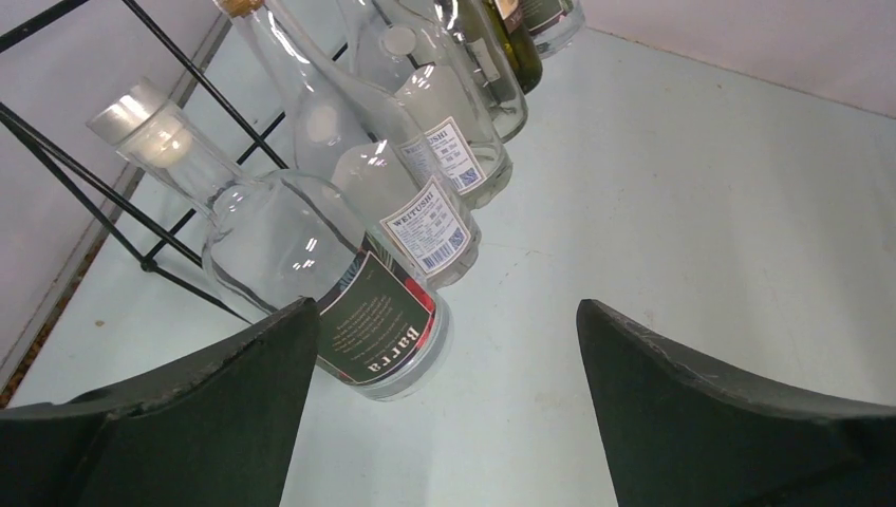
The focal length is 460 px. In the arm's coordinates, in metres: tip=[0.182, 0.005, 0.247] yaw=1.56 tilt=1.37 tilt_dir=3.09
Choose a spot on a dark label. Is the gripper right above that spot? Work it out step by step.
Dark label: pixel (377, 314)
Spot straight below the gripper: (388, 416)
Error right in the picture ≈ -0.018 m
Error up in the picture ≈ 0.038 m
Picture right, in the arm's axes = (cos(yaw), sin(yaw)) = (cos(1.56), sin(1.56)) = (0.011, 1.000)
Picture up, in the arm's axes = (-sin(yaw), cos(yaw)) = (-1.000, 0.011)
Move = error right * picture right + error up * picture up = -0.018 * (0.011, 1.000) + 0.038 * (-1.000, 0.011) = (-0.038, -0.018) m
Goal = tip + move = (0.182, 0.005) + (-0.038, -0.018) = (0.144, -0.013) m
Length of the move = sqrt((-0.038)^2 + (-0.018)^2) = 0.042 m
Lined up (within 0.02 m)? 0.042 >= 0.02, so no
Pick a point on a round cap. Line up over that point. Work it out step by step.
Round cap: pixel (126, 115)
Spot straight below the gripper: (388, 416)
Error right in the picture ≈ -0.131 m
Error up in the picture ≈ 0.086 m
Picture right, in the arm's axes = (cos(yaw), sin(yaw)) = (cos(1.56), sin(1.56)) = (0.011, 1.000)
Picture up, in the arm's axes = (-sin(yaw), cos(yaw)) = (-1.000, 0.011)
Move = error right * picture right + error up * picture up = -0.131 * (0.011, 1.000) + 0.086 * (-1.000, 0.011) = (-0.087, -0.130) m
Goal = tip + move = (0.182, 0.005) + (-0.087, -0.130) = (0.095, -0.125) m
Length of the move = sqrt((-0.087)^2 + (-0.130)^2) = 0.156 m
Lined up to begin with (within 0.02 m)? 0.156 >= 0.02, so no
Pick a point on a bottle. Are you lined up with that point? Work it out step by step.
Bottle: pixel (291, 248)
Spot straight below the gripper: (388, 416)
Error right in the picture ≈ -0.066 m
Error up in the picture ≈ 0.059 m
Picture right, in the arm's axes = (cos(yaw), sin(yaw)) = (cos(1.56), sin(1.56)) = (0.011, 1.000)
Picture up, in the arm's axes = (-sin(yaw), cos(yaw)) = (-1.000, 0.011)
Move = error right * picture right + error up * picture up = -0.066 * (0.011, 1.000) + 0.059 * (-1.000, 0.011) = (-0.060, -0.065) m
Goal = tip + move = (0.182, 0.005) + (-0.060, -0.065) = (0.122, -0.060) m
Length of the move = sqrt((-0.060)^2 + (-0.065)^2) = 0.088 m
Lined up (within 0.02 m)? 0.088 >= 0.02, so no
